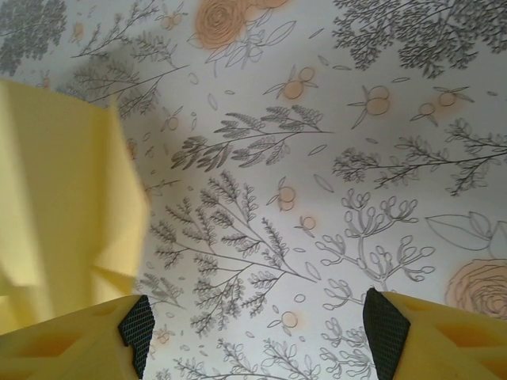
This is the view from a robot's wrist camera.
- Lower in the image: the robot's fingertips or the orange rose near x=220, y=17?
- The robot's fingertips.
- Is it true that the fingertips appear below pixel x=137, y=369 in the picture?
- No.
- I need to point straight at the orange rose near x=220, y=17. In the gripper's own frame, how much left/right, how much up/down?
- Left by 2.3 centimetres, up by 8.9 centimetres.
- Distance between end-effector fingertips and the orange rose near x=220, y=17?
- Around 18.8 centimetres.
